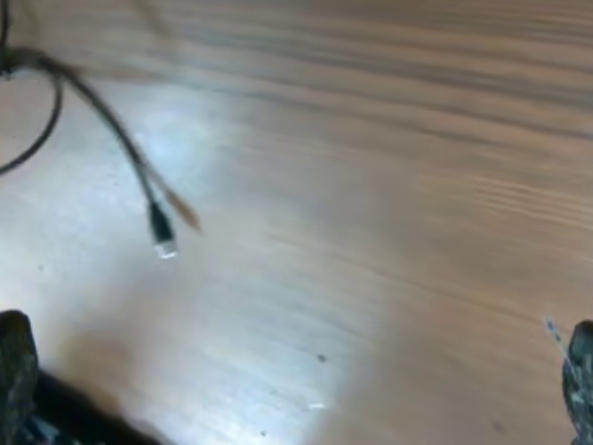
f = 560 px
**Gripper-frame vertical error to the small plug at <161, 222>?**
Go 3.7 inches down.

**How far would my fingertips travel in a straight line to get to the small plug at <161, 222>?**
8.6 inches, roughly.

